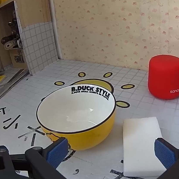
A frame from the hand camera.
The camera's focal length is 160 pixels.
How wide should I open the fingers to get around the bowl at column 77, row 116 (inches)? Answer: approx. 4.2 in
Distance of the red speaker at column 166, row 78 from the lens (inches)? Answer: approx. 11.9 in
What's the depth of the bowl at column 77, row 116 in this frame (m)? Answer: approx. 0.267 m
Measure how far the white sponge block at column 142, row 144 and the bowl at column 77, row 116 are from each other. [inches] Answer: approx. 4.6 in
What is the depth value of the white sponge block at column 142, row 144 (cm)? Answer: approx. 22.1 cm
